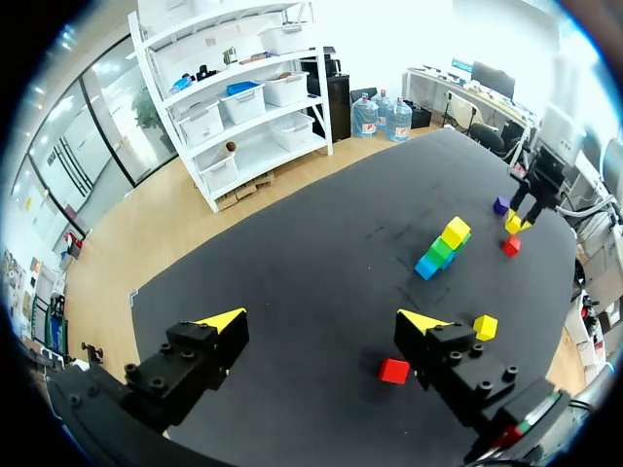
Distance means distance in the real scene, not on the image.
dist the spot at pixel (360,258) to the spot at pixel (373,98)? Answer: 2.088 m
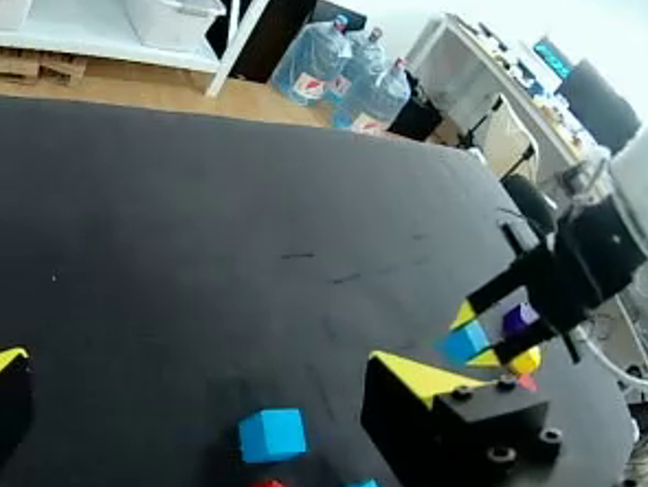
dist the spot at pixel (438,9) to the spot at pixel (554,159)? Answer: 1.218 m
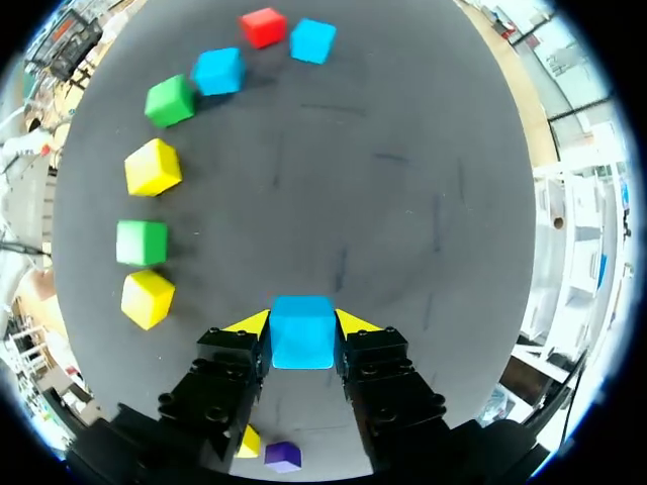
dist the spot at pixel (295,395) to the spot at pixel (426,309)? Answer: 0.133 m
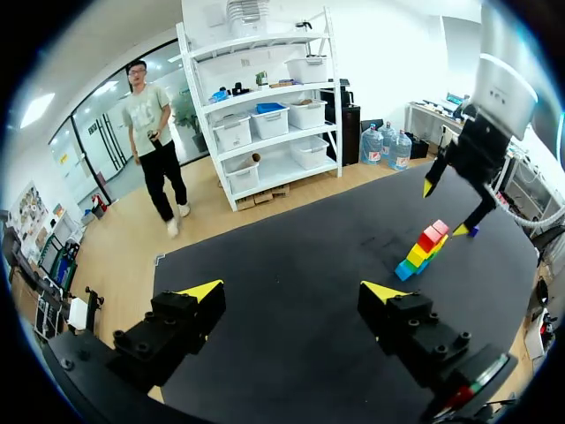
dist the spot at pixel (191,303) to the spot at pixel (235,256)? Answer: 0.354 m
